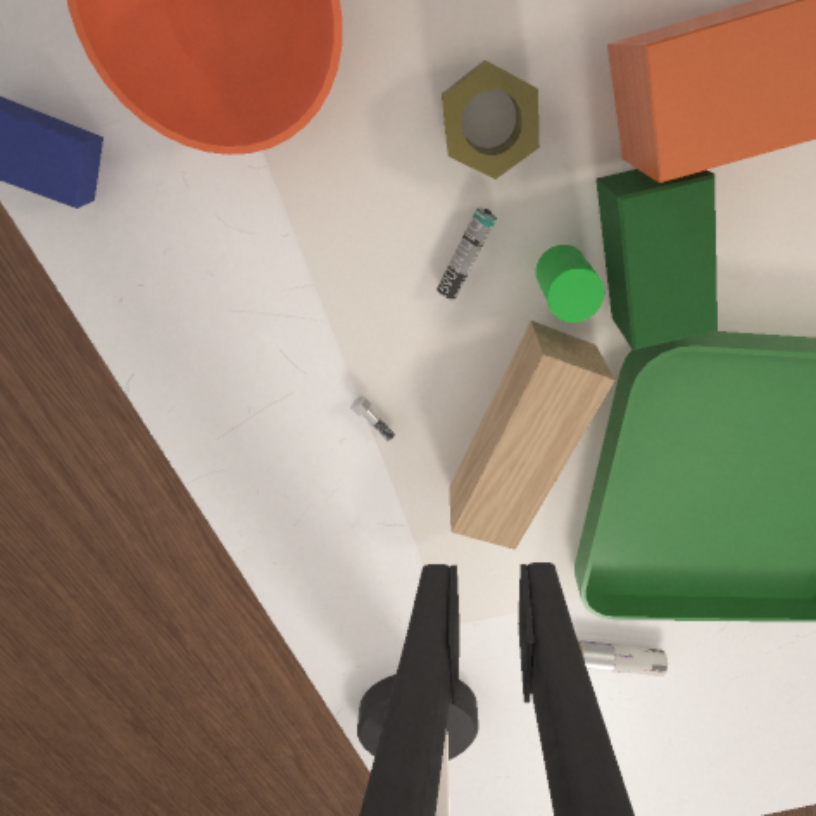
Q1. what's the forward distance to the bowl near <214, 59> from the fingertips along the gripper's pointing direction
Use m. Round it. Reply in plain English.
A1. The bowl near <214, 59> is 0.20 m ahead.

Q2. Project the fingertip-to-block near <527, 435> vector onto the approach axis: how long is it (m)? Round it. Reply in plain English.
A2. 0.16 m or so.

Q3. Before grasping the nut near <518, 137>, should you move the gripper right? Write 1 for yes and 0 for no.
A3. 1

